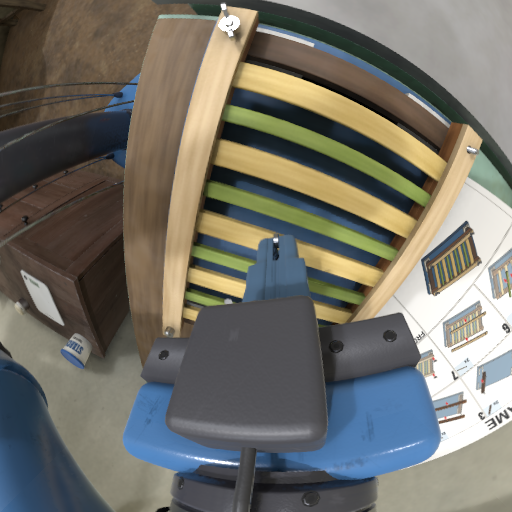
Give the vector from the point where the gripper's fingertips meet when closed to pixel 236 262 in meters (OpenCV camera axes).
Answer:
(-0.036, 0.008, 0.066)

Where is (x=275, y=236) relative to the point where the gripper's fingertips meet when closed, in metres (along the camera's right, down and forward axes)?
(-0.004, -0.011, -0.012)

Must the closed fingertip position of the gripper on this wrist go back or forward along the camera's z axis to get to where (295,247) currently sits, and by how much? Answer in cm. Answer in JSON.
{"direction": "back", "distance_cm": 2.3}

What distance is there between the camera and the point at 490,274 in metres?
0.17

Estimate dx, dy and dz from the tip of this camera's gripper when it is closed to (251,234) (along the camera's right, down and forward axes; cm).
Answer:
(-2.1, -1.8, 4.8)

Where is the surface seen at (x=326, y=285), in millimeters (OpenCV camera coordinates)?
(75, 32, 232)

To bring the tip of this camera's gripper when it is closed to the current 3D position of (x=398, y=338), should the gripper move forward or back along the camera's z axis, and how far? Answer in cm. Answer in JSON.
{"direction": "back", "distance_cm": 10.1}

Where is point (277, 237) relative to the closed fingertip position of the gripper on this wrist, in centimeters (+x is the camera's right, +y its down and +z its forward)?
(-0.3, -1.0, -1.3)

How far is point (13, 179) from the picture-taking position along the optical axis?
0.879ft

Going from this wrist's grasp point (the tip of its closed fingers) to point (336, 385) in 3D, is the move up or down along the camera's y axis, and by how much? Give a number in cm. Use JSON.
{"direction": "down", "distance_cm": 3.7}

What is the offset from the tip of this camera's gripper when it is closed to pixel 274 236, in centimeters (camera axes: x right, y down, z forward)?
(-0.5, -1.1, -1.2)

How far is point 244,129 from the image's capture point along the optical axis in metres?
0.19

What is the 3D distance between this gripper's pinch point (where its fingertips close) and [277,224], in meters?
0.09

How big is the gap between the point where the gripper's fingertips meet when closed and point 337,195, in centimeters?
7.4

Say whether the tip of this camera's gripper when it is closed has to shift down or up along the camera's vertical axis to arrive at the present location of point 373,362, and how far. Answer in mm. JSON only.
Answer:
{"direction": "down", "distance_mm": 32}

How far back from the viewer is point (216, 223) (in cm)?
20.2

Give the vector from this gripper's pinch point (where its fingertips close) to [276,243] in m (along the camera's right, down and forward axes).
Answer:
(-0.003, -0.006, -0.012)
